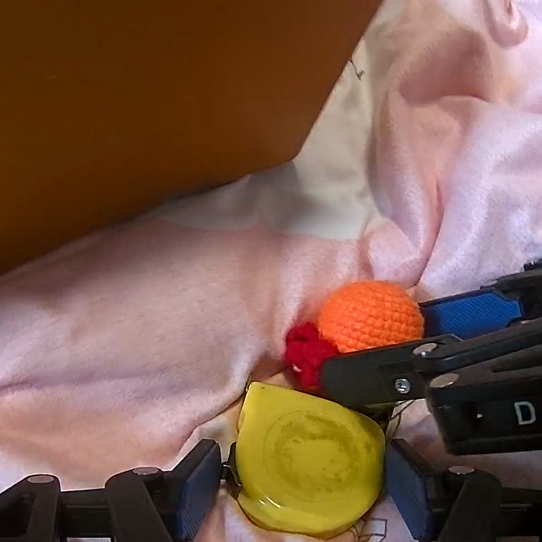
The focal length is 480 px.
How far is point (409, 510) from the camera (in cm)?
11.4
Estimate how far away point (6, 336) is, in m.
0.133
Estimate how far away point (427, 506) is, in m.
0.101
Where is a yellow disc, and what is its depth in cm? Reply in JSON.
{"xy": [311, 456], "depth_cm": 14.8}
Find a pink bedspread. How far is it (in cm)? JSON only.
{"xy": [522, 105], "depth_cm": 23.0}
